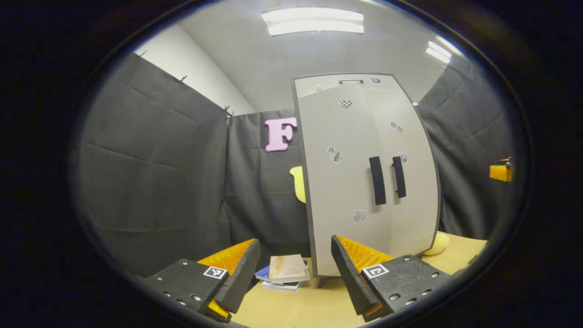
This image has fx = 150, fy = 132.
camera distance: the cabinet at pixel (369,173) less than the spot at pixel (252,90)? yes
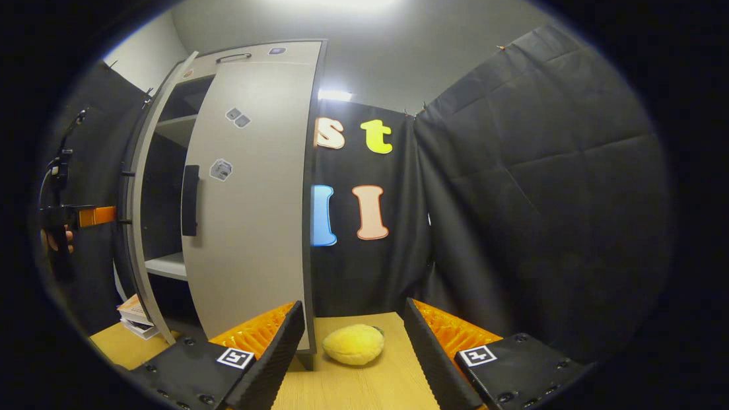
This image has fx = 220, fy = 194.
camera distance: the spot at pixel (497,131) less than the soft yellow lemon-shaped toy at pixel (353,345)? no
